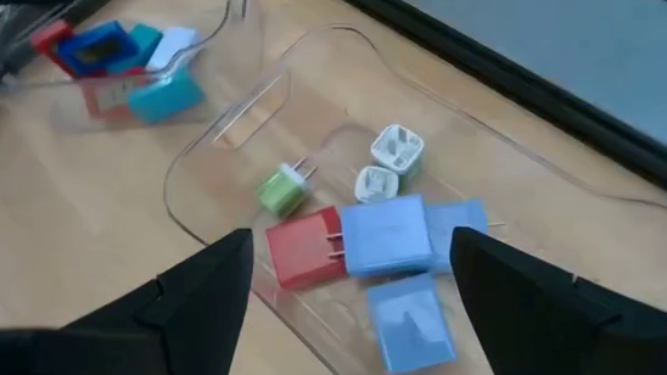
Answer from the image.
Depth of the spot at pixel [382, 291] from the viewer (meters)?
0.266 m
What's the distance from my viewpoint to the spot at pixel [235, 22] (meters)?
0.419 m
Range to the spot at pixel [328, 341] (meters)?
0.286 m
How much distance lies between the spot at pixel [328, 341] and the spot at pixel [382, 291], point to point (meters)?
0.059 m
Between the spot at pixel [499, 332] and the spot at pixel [499, 20], what's the distance (meters)?
1.573 m
So how far is the spot at pixel [447, 251] from the spot at pixel [444, 351] (meters)?
0.062 m
Which is nearer in depth, the spot at pixel [499, 332] or the spot at pixel [444, 351]?
the spot at pixel [499, 332]
